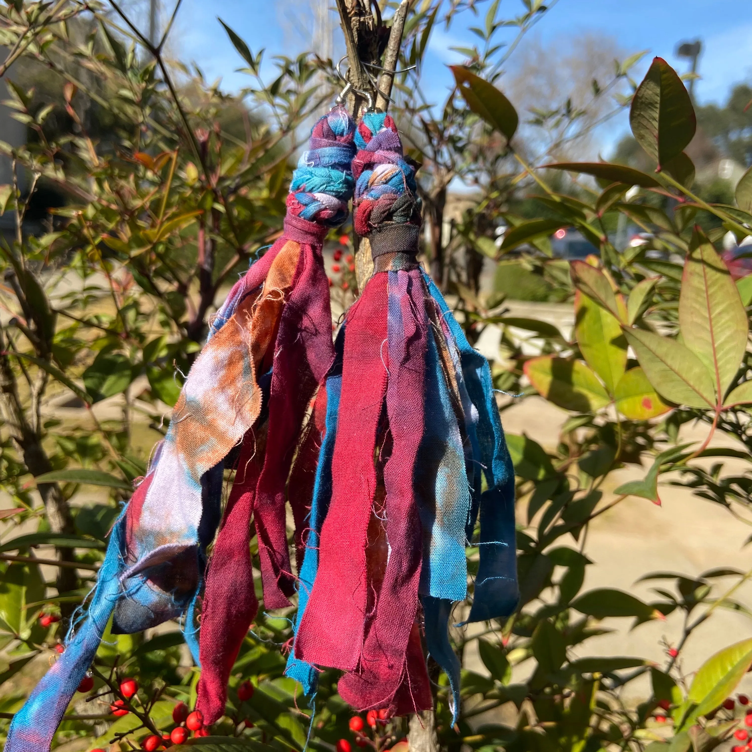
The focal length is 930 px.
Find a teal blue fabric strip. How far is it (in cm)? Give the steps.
Pixel: (317, 512)
Edge pixels: (305, 692), (341, 328)
Apparent span = sqrt((341 - 305)^2 + (692 - 328)^2) = 366 px
Actual span ≈ 8.2 cm
Distance = focal length * actual span / apparent span = 930 * 8.2 / 366 = 20.8 cm
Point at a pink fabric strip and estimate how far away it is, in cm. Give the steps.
Pixel: (400, 504)
Edge pixels: (382, 706), (415, 270)
Apparent span = sqrt((415 - 382)^2 + (706 - 270)^2) = 437 px
Actual span ≈ 9.1 cm
Distance = focal length * actual span / apparent span = 930 * 9.1 / 437 = 19.4 cm
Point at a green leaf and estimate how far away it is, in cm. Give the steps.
Pixel: (712, 313)
Edge pixels: (695, 230), (721, 397)
Apparent span = sqrt((721 - 695)^2 + (397 - 230)^2) = 169 px
Actual span ≈ 4.3 cm
Distance = focal length * actual span / apparent span = 930 * 4.3 / 169 = 23.7 cm
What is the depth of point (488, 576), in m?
0.221
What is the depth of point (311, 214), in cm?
21.1
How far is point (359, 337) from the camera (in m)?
0.201
